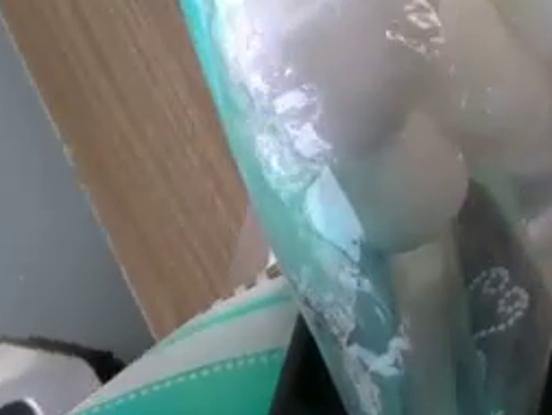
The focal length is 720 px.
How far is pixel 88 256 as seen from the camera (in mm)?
1185

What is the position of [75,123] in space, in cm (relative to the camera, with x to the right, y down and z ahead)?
(-9.2, -3.9, 34.5)

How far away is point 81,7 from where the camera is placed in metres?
0.36

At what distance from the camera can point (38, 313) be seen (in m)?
1.20

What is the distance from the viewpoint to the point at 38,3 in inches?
14.42

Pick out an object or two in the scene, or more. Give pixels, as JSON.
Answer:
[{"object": "packet", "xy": [415, 171]}]

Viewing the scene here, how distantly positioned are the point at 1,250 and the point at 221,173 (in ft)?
3.37

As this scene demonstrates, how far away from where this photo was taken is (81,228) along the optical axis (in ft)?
3.94

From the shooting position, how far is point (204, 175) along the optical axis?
0.32 metres

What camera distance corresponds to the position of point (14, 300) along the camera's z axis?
47.90 inches

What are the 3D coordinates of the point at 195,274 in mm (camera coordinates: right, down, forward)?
(-34, 29, 310)

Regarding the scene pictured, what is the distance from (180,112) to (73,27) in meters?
0.07

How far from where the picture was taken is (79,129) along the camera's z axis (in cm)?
34.4

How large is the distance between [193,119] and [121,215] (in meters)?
0.05
